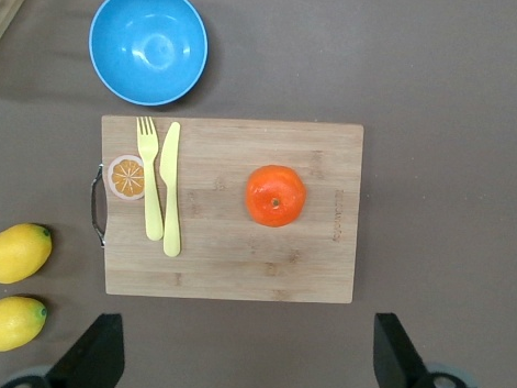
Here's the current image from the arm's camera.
The orange near (277, 192) — how far ahead of the fingertips along the approach axis, in centimetres? Leave out the unit. -> 32.4
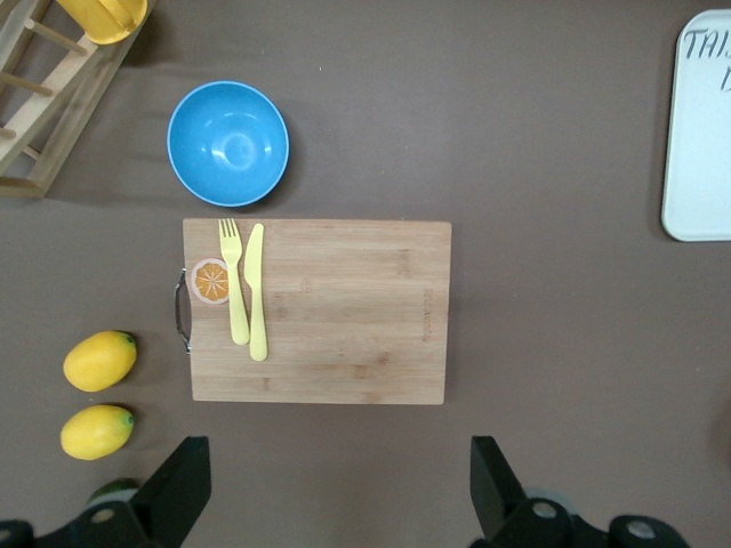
The orange near (209, 276) — how far ahead of the fingertips along the approach axis, in centimetres? Leave out the unit. -> 39.0
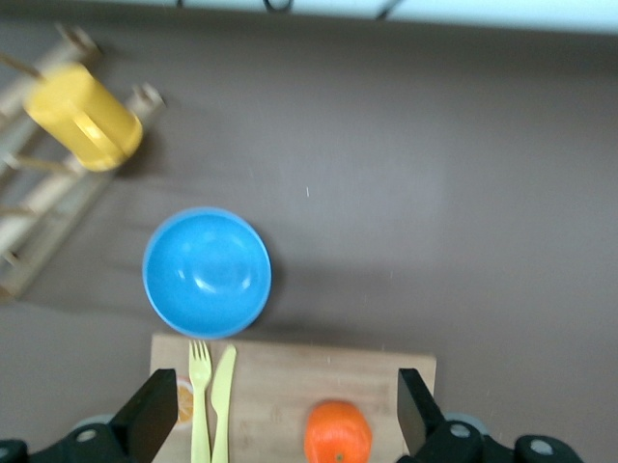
The orange near (338, 433) — how far ahead of the fingertips along the approach axis, in centimetres? Leave out the unit. -> 20.5
